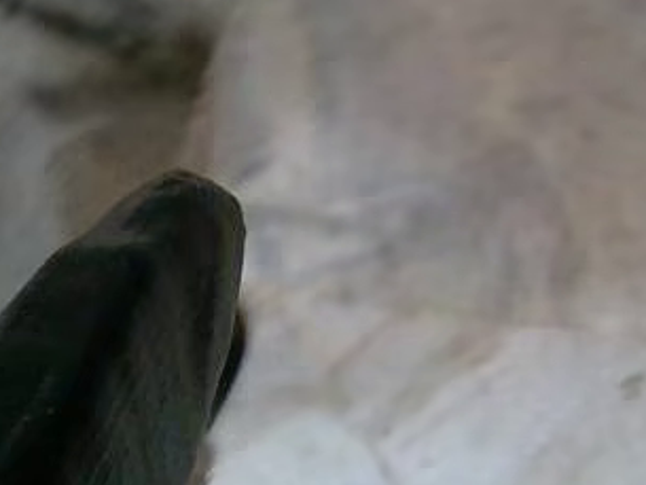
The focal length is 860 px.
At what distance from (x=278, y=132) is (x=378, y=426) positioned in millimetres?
237

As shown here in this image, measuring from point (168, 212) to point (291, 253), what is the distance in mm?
579

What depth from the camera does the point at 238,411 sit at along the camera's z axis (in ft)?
2.201

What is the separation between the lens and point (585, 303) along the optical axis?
682mm

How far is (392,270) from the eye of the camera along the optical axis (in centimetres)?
67.2

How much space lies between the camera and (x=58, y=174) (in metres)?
0.660

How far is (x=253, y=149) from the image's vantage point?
666mm

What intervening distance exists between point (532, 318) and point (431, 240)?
103mm

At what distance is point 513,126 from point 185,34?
0.866ft

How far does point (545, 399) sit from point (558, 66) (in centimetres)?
26.8

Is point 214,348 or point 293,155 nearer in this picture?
point 214,348

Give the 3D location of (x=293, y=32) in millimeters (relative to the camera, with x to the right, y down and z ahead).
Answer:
(-22, -162, 667)

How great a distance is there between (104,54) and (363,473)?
369 mm

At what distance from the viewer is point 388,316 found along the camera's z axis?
2.209 ft

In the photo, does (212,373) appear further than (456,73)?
No

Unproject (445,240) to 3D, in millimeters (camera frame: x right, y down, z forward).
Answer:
(97, -2, 674)

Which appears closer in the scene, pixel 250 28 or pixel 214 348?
pixel 214 348

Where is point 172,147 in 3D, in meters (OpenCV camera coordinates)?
(-0.110, -0.072, 0.665)

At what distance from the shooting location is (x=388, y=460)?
2.224 ft

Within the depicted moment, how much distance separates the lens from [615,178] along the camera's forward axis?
2.236 ft

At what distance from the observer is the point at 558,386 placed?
0.684 m
